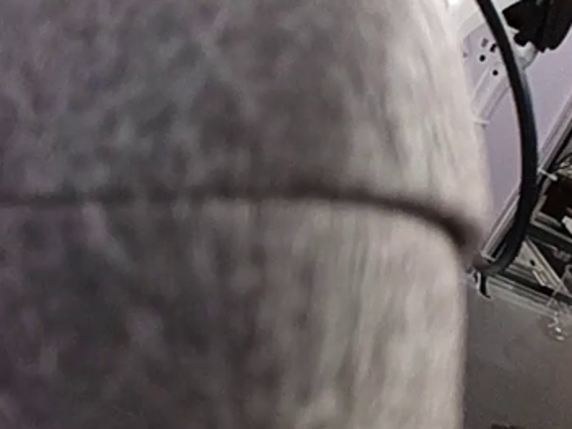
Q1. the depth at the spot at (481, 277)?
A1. Approx. 85.9 cm

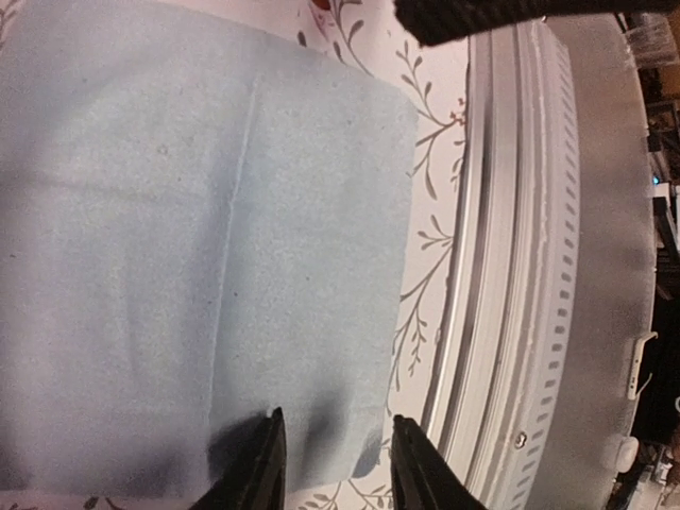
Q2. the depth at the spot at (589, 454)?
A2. Approx. 25.8 cm

